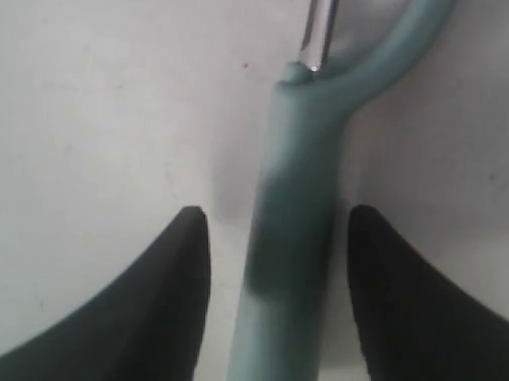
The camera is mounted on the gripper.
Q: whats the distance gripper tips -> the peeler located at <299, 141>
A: About 0.032 meters
